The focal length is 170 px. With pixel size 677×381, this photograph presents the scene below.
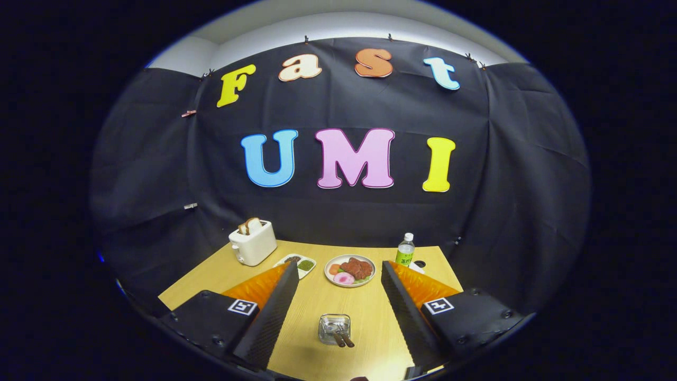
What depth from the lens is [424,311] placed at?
6.4cm

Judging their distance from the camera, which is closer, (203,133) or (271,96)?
(271,96)

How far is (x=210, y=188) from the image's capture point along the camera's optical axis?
2.986 ft

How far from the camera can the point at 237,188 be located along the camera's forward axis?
2.887 ft

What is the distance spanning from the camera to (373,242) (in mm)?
877

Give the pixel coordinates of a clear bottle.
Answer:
[405, 249]

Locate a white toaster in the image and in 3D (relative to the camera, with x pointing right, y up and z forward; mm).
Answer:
[253,243], at (-380, -227, 650)

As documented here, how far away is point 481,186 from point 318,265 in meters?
0.952

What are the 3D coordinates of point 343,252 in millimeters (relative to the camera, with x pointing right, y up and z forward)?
(5, -305, 799)

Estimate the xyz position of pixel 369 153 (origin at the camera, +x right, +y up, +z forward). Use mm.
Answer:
(120, 224, 747)

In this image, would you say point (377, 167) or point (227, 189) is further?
point (227, 189)

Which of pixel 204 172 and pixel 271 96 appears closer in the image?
pixel 271 96

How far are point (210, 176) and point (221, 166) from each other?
138 millimetres

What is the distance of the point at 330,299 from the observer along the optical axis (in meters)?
0.486

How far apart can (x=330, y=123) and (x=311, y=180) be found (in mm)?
325

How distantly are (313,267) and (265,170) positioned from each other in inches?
23.38

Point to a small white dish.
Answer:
(300, 271)

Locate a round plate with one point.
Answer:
[339, 261]

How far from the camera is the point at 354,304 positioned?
1.505 ft

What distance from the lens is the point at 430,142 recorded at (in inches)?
27.42

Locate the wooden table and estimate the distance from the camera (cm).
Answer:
(364,317), 39.4 cm

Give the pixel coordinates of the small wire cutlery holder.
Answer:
(334, 327)

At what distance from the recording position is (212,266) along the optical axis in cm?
59.6
